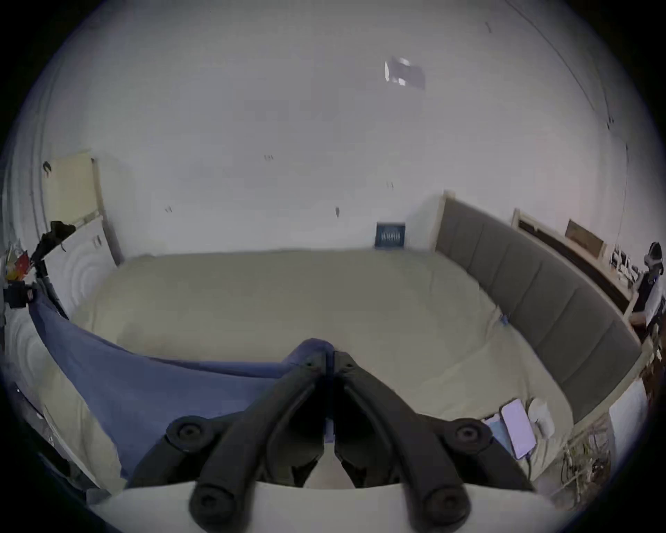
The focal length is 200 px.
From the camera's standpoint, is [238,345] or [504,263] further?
[504,263]

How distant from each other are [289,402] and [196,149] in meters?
1.185

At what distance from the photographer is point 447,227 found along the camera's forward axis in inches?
38.05

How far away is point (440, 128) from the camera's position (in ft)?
2.638

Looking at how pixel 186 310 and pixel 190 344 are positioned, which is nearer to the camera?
pixel 190 344

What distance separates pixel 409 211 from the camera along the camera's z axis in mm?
1026

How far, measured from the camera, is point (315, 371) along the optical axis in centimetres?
8.4

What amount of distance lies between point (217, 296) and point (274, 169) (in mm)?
640

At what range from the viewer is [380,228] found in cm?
106.0

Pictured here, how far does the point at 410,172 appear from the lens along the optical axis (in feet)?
3.035

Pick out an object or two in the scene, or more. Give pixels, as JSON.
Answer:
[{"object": "grey padded headboard", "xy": [534, 287]}]

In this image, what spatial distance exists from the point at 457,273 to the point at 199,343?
1.120 meters

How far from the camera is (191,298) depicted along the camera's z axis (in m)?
0.669

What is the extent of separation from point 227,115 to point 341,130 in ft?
1.902

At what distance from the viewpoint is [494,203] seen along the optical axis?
1030mm

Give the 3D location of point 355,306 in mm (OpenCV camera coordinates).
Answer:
(80, 146, 711)

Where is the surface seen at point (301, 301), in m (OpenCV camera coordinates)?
(-0.120, 0.127, 0.726)

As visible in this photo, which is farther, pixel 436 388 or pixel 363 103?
pixel 363 103
